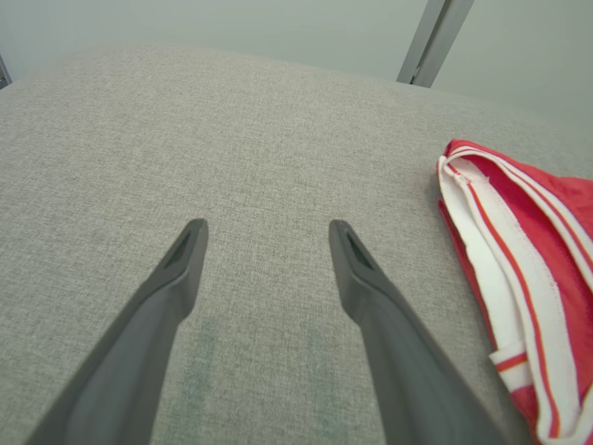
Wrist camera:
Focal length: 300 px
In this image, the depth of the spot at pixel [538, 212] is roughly 7.5 inches.
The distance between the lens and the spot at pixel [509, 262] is 6.7 inches.
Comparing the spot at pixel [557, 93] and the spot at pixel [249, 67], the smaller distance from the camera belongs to the spot at pixel [249, 67].
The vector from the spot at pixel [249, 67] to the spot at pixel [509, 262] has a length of 11.8 inches.
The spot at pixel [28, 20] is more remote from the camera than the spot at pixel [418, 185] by 13.8 inches.
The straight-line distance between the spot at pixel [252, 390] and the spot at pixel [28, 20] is 36.1 inches.
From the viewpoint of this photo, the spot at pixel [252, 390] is 5.1 inches away.
